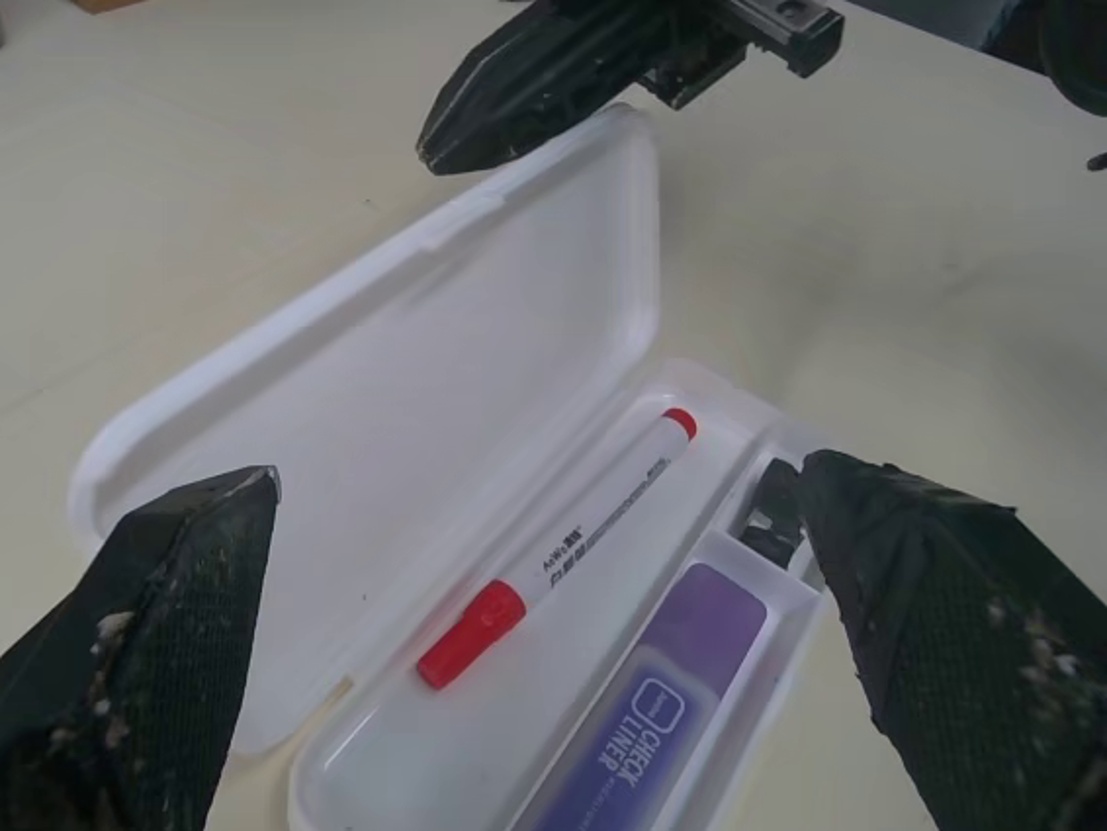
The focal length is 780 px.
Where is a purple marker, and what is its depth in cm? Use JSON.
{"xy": [583, 826], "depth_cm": 17.3}
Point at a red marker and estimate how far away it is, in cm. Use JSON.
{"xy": [509, 597], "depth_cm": 21.0}
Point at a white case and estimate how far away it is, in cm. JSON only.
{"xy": [491, 429], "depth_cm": 23.5}
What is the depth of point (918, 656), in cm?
7.6
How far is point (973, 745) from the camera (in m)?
0.07
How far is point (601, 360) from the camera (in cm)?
27.7
